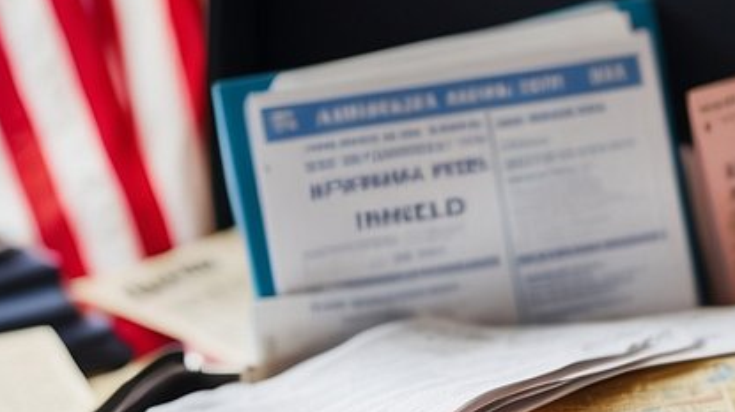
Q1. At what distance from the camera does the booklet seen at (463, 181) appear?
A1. 1.37 m.

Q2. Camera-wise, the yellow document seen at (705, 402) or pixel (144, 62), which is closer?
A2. The yellow document seen at (705, 402).

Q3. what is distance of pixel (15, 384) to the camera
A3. 1.48 m.

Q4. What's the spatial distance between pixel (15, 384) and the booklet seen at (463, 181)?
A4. 0.23 m.

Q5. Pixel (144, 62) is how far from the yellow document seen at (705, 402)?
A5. 0.68 m.

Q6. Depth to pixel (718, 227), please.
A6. 1.43 m.

